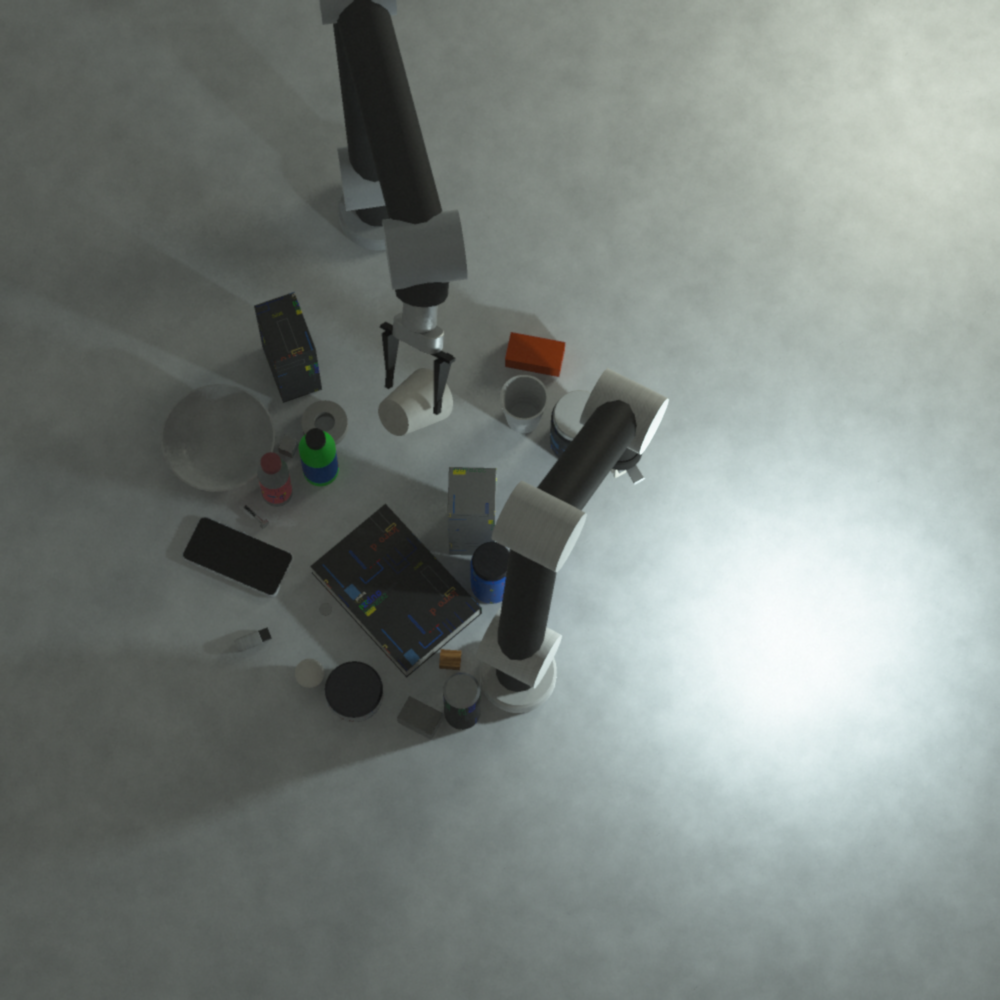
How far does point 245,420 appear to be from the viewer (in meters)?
4.334

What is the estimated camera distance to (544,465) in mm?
4325

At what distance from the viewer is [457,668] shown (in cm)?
421.4

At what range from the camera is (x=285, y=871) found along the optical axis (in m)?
4.128

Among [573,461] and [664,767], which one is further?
[664,767]

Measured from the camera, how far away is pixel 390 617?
13.825ft

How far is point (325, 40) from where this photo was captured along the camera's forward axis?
454.9 centimetres

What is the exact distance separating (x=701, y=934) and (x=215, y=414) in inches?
41.89

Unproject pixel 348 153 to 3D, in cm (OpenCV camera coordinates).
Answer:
(-22.4, -51.3, 425.4)

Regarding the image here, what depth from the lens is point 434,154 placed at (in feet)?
14.721

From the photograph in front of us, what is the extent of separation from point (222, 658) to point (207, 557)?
0.155 m

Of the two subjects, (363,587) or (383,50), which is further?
(363,587)

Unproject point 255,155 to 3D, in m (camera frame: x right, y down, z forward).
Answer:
(-0.382, -0.538, 4.486)

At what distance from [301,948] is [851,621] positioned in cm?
93.7

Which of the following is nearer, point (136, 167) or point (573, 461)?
point (573, 461)

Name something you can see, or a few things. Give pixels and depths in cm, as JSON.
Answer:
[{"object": "cup", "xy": [524, 402], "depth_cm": 435.0}, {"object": "block", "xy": [420, 717], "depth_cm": 416.9}]

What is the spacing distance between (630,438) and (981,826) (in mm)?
812

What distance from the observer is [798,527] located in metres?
4.295
